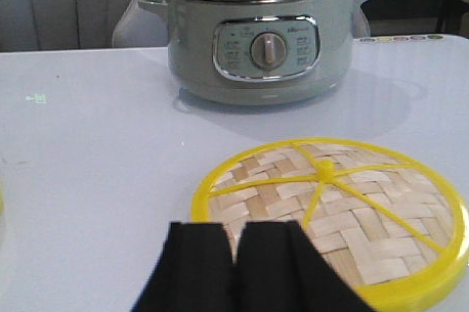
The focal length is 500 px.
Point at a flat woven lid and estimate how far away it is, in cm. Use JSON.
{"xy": [340, 212], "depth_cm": 36.8}
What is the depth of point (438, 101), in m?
0.622
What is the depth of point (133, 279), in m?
0.368
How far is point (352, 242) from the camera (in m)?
0.345
